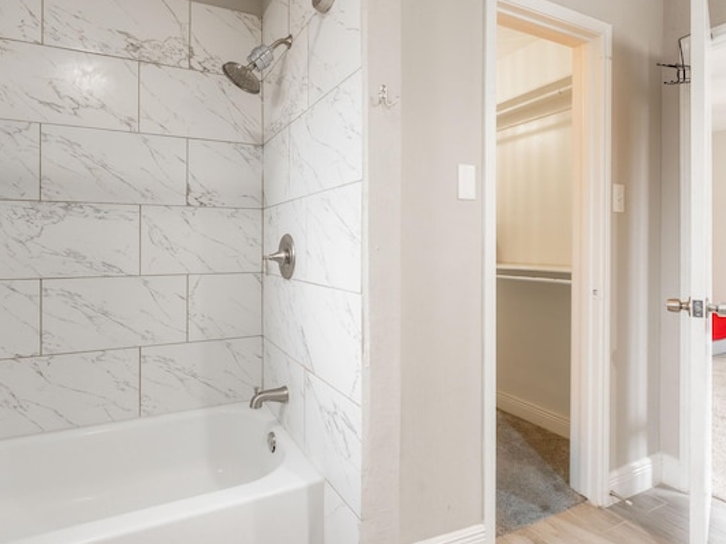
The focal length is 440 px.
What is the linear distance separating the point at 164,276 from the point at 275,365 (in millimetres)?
640

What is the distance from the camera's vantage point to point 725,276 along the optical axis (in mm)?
3224

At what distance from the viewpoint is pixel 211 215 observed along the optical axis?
2.01 metres

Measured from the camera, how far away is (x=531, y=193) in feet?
9.82

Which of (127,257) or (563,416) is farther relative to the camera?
(563,416)

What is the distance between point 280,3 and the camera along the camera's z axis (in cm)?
184

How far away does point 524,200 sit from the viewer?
305cm

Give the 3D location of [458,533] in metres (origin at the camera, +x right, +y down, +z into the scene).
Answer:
(0.34, 0.95, 1.60)

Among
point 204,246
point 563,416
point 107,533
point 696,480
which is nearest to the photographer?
point 107,533

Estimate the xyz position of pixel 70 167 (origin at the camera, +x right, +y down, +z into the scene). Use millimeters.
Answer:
(-1195, -427, 1711)

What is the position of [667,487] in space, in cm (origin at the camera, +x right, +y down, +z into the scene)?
(146, 104, 220)

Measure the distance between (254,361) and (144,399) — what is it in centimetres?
52

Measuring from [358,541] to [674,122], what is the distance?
2294mm

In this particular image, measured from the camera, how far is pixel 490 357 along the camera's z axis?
1.67 m

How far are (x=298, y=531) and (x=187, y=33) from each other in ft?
6.78

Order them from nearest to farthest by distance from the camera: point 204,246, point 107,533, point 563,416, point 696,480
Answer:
1. point 107,533
2. point 696,480
3. point 204,246
4. point 563,416

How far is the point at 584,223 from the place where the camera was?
6.71ft

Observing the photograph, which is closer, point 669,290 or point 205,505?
point 205,505

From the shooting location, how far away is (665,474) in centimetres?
224

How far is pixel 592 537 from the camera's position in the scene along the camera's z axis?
1.79 meters

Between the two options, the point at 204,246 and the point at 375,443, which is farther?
the point at 204,246

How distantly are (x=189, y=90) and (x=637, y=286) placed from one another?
89.9 inches

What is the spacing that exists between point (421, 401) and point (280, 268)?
77 centimetres
